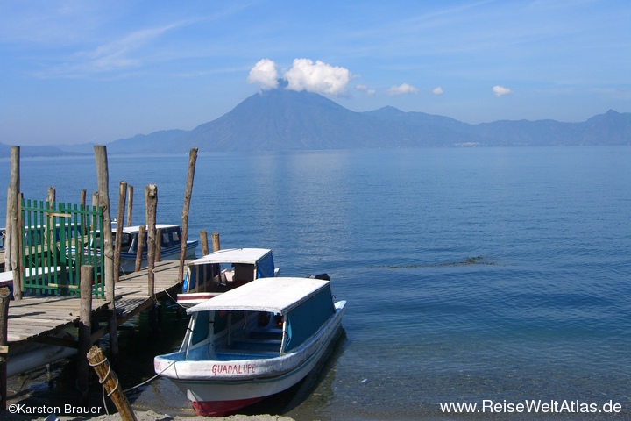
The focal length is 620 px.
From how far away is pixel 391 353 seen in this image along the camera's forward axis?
19047 millimetres

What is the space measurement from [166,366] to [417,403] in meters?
6.22

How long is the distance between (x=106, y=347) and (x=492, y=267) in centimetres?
1992

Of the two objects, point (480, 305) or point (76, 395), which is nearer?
point (76, 395)

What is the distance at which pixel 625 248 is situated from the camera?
34.9m

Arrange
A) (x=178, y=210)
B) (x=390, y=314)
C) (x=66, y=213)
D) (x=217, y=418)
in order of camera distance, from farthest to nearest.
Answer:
(x=178, y=210) → (x=390, y=314) → (x=66, y=213) → (x=217, y=418)

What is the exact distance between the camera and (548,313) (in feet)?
75.6

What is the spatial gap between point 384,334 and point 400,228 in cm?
2519

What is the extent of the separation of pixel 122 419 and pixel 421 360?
30.7 ft

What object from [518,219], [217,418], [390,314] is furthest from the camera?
[518,219]

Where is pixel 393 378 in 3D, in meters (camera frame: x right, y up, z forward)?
(2.12, -4.59, 16.94)

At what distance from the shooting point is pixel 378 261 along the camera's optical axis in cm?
3409

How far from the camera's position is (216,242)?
24984 mm

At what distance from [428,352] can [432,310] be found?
505 centimetres

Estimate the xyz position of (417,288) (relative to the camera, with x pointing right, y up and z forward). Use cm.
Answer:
(454, -349, 2755)

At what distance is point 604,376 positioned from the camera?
16.9m

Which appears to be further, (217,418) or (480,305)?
(480,305)

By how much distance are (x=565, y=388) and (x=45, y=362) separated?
12.9 m

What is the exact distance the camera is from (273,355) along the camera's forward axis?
51.0ft

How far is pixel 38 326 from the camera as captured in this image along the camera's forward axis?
13.6m

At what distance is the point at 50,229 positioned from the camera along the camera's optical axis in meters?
16.7

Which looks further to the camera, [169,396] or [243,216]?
[243,216]

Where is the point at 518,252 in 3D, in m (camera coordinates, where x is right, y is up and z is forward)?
(11.58, -2.38, 35.34)
